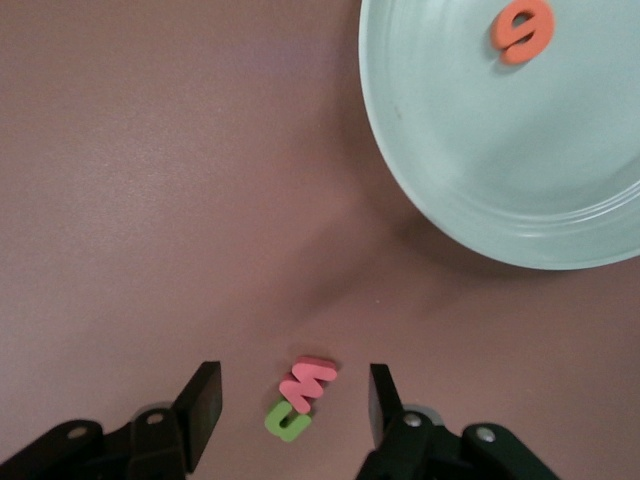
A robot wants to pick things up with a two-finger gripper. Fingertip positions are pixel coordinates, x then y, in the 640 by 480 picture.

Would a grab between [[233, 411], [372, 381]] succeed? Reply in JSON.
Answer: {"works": false, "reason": "slips"}

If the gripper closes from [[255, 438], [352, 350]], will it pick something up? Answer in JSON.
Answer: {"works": true}

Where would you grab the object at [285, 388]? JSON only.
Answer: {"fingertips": [[271, 441], [329, 345]]}

